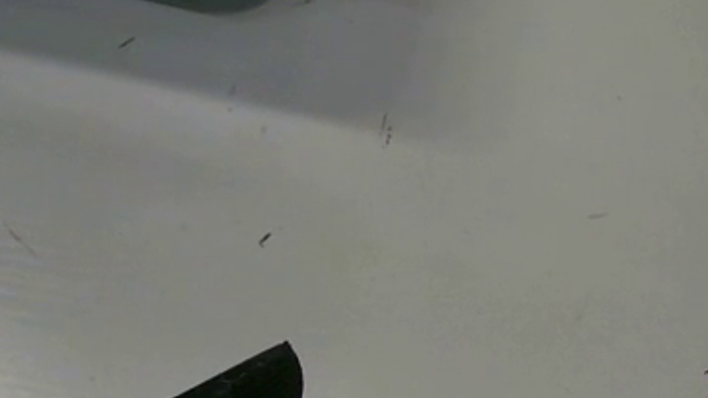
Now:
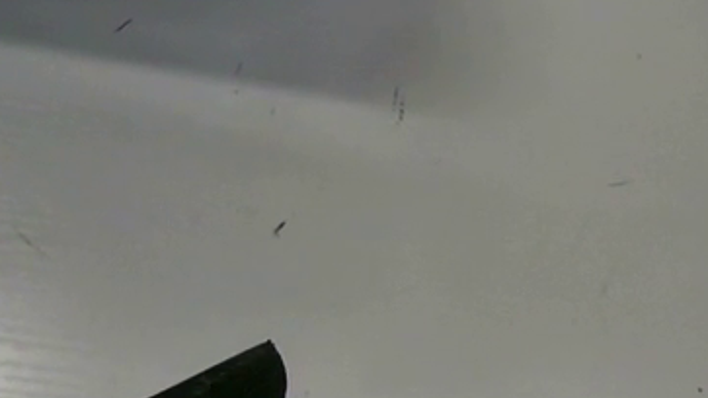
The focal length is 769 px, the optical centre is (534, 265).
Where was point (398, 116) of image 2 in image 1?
[385, 140]
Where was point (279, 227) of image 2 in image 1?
[264, 240]
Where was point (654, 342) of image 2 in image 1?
[630, 369]
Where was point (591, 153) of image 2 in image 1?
[572, 184]
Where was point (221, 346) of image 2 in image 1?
[202, 352]
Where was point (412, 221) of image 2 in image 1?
[396, 240]
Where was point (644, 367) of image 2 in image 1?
[620, 393]
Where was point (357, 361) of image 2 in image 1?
[336, 374]
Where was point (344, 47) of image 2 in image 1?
[336, 74]
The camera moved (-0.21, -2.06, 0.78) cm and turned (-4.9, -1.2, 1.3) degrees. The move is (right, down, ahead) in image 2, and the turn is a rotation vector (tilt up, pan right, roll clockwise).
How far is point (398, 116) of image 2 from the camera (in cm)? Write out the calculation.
Match in image 1: (385, 140)
Lens distortion: small
Corrected for the turn = (385, 140) rotated by (4.9, 1.2, -1.3) degrees = (396, 75)
Disparity in y = 75 - 116 = -41 px
Pixels from centre = 75 - 265 = -190 px
Depth = (focal length · move down - pixels from centre · move ahead) / disparity = (769 · (-2.06) - (-190) · 0.78) / (-41) = (-1584.14 - (-148.2)) / (-41) = -1435.94 / (-41) = 35.0 cm
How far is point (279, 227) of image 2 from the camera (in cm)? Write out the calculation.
Match in image 1: (264, 240)
Lens distortion: small
Corrected for the turn = (264, 240) rotated by (4.9, 1.2, -1.3) degrees = (279, 180)
Disparity in y = 180 - 227 = -47 px
Pixels from centre = 180 - 265 = -85 px
Depth = (focal length · move down - pixels from centre · move ahead) / disparity = (769 · (-2.06) - (-85) · 0.78) / (-47) = (-1584.14 - (-66.3)) / (-47) = -1517.84 / (-47) = 32.3 cm
